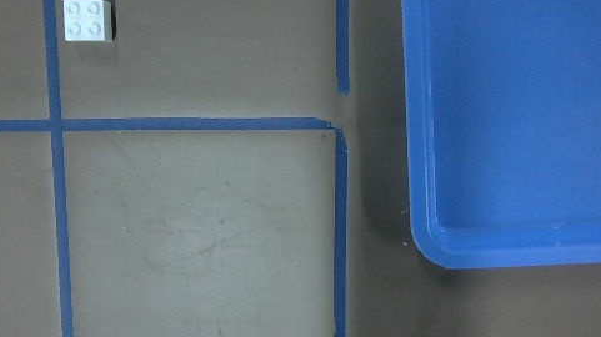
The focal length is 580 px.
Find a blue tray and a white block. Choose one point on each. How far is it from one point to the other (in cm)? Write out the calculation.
Blue tray: at (547, 19), depth ~ 45.7 cm
White block: at (86, 16), depth ~ 46.7 cm
Difference across the image ~ 36.7 cm
Depth difference = 46.7 - 45.7 = 1.0 cm
Total distance = sqrt(difference across the image**2 + depth difference**2) = sqrt(36.7**2 + 1.0**2) = 36.7 cm
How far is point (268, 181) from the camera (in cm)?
48.8
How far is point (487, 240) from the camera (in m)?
0.472
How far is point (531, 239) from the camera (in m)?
0.466
